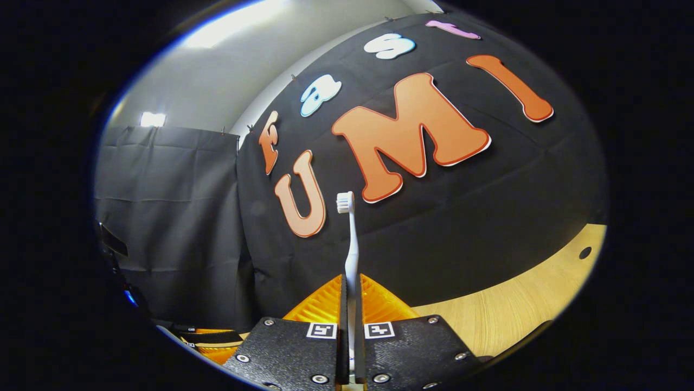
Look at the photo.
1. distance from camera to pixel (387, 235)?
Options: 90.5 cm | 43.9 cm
43.9 cm
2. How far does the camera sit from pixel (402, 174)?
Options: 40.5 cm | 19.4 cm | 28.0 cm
40.5 cm
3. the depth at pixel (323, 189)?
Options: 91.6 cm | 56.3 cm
56.3 cm
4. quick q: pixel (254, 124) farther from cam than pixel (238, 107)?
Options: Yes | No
No
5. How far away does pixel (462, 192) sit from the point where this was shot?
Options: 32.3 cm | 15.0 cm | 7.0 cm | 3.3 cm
32.3 cm
